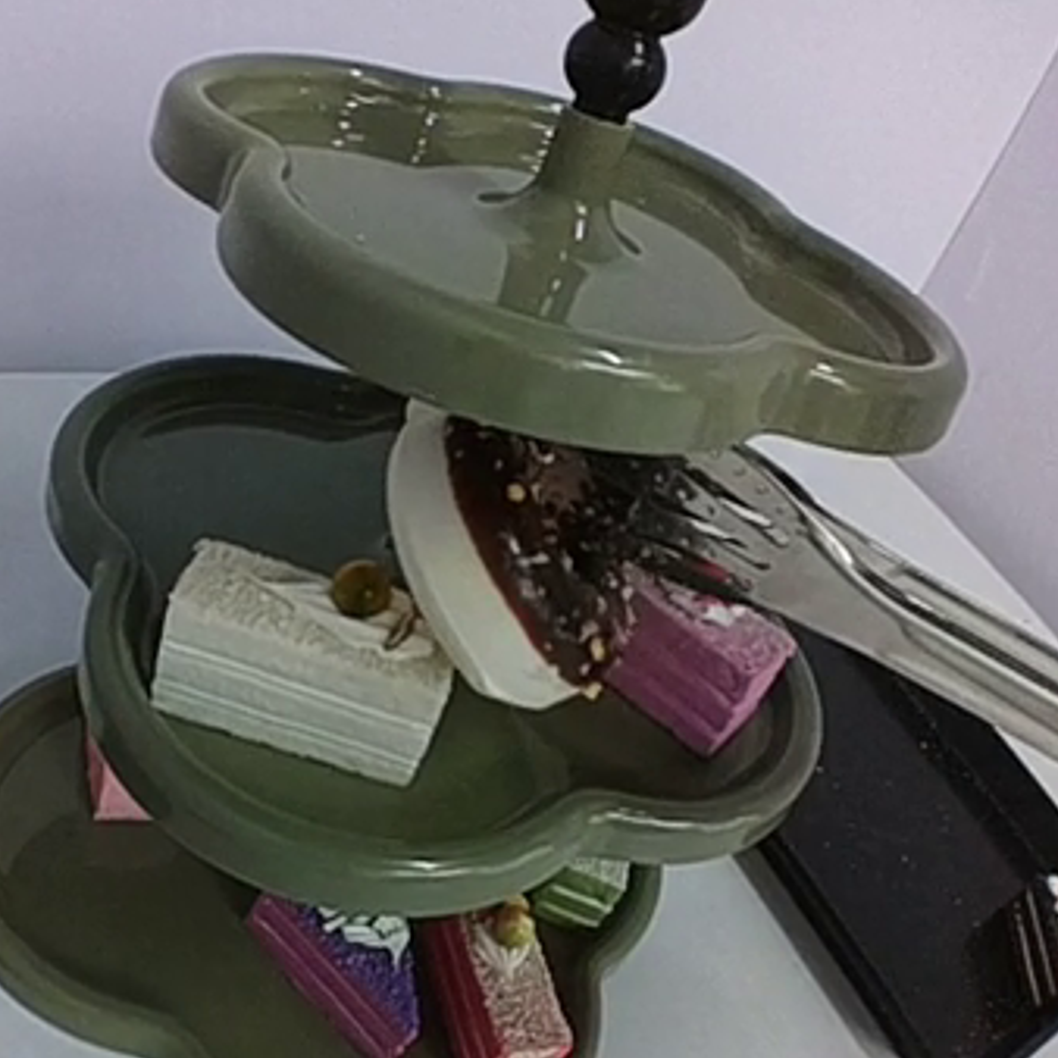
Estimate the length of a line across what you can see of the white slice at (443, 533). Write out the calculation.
Actual span ~ 6.0 cm
Edges: (398, 439), (526, 707)
Apparent span = sqrt((526 - 398)**2 + (707 - 439)**2) = 297 px
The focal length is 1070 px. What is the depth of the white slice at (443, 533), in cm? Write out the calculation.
Distance = focal length * actual span / apparent span = 1070 * 6.0 / 297 = 21.6 cm
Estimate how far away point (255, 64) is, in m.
0.252
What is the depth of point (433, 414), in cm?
21.1
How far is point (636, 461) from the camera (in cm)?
21.2
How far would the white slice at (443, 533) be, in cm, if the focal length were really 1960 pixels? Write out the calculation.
Distance = focal length * actual span / apparent span = 1960 * 6.0 / 297 = 39.6 cm
